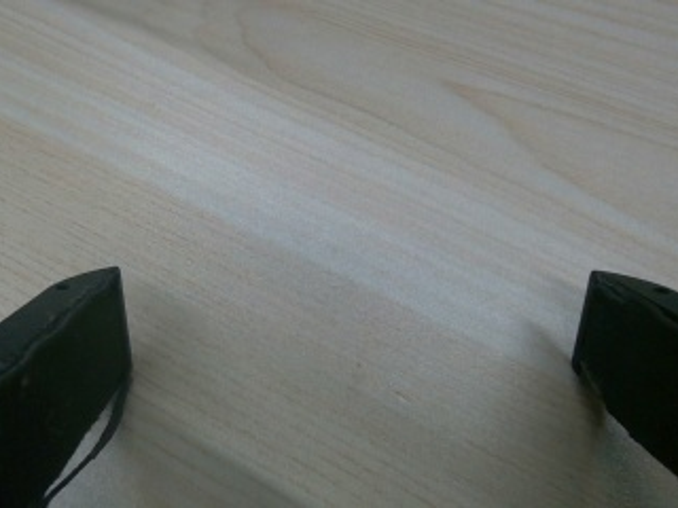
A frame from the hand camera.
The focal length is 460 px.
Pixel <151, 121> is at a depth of 12 centimetres.
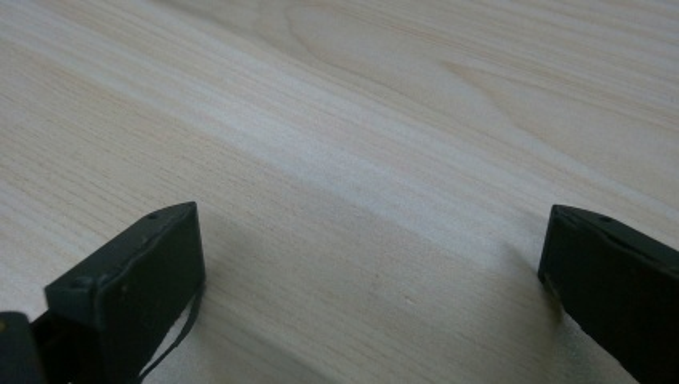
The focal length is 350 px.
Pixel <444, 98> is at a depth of 13 centimetres.
